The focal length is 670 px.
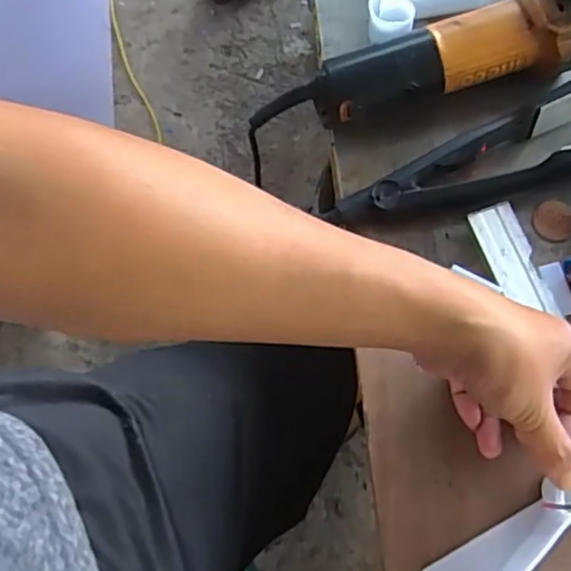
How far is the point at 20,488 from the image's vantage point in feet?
1.344

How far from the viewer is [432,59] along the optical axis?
19.67 inches

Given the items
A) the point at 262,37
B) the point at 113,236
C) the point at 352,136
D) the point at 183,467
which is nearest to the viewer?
the point at 113,236

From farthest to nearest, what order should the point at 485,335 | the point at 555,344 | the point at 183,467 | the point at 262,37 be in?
the point at 262,37, the point at 183,467, the point at 555,344, the point at 485,335

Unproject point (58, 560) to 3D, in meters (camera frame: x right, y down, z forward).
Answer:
(-0.118, 0.143, 0.393)

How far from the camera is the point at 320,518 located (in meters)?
1.182

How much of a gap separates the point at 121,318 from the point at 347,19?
39.9 cm

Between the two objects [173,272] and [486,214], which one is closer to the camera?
[173,272]

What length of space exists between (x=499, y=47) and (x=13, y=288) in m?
0.398

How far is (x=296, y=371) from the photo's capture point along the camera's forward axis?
0.585 metres

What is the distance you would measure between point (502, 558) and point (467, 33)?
1.221ft

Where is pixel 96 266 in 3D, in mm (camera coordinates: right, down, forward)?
(-74, -9, 277)

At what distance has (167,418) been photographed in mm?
483

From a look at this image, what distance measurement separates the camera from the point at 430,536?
0.440 metres

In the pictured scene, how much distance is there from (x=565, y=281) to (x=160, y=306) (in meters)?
0.317

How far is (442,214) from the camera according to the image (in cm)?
50.2

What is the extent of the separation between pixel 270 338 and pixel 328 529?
0.924 meters

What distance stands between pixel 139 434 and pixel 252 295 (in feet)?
0.663

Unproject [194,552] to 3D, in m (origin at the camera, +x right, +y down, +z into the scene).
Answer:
(-0.056, 0.167, 0.462)

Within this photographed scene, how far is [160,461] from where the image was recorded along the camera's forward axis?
18.32 inches

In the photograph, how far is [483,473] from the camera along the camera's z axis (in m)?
0.447

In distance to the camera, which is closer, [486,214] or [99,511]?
[99,511]

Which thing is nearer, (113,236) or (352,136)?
(113,236)
